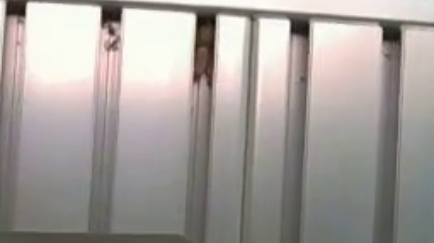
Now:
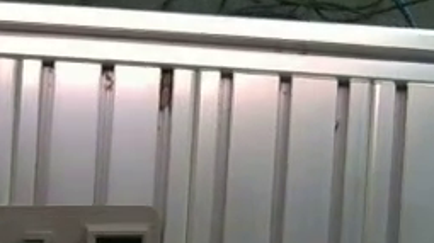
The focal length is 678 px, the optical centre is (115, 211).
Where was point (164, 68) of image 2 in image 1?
[201, 15]
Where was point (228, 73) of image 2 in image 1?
[302, 24]
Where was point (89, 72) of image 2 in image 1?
[81, 21]
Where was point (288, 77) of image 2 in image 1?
[396, 30]
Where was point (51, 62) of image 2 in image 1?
[21, 4]
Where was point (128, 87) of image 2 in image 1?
[143, 48]
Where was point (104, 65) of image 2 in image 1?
[105, 9]
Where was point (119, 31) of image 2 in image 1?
out of view
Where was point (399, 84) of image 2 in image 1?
out of view
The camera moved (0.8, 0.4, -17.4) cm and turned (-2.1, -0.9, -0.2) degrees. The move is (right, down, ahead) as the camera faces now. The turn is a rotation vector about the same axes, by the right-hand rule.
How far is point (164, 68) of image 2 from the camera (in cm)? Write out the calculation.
Same point in image 1: (201, 15)
Lens distortion: small
Corrected for the turn = (201, 15) rotated by (2.1, 0.9, 0.2) degrees = (214, -12)
Parallax in y = -12 - 68 = -80 px
Pixels from centre = -12 - 211 = -223 px
Depth = (focal length * move down - pixels from centre * move ahead) / parallax = (678 * 0.4 - (-223) * (-17.4)) / (-80) = (271.2 - 3880.2) / (-80) = -3609 / (-80) = 45.1 cm
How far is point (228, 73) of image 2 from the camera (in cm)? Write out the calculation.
Same point in image 1: (302, 24)
Lens distortion: small
Corrected for the turn = (302, 24) rotated by (2.1, 0.9, 0.2) degrees = (316, -3)
Parallax in x = 316 - 228 = 88 px
Pixels from centre = 316 - 115 = 201 px
Depth = (focal length * move right - pixels from centre * move ahead) / parallax = (678 * 0.8 - 201 * (-17.4)) / 88 = (542.4 - (-3497.4)) / 88 = 4039.8 / 88 = 45.9 cm
